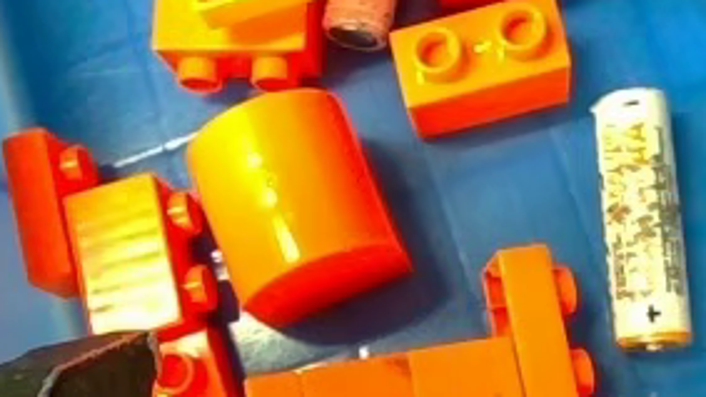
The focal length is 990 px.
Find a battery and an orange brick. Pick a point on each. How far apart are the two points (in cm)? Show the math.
Battery: pixel (647, 265), depth ≈ 15.7 cm
Orange brick: pixel (492, 63), depth ≈ 16.3 cm
Difference across the image ≈ 4.2 cm
Depth difference = 16.3 − 15.7 = 0.6 cm
Total distance = √(difference across the image² + depth difference²) = √(4.2² + 0.6²) = 4.2 cm
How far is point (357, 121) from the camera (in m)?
0.18
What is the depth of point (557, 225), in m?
0.17
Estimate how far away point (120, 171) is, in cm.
18.6
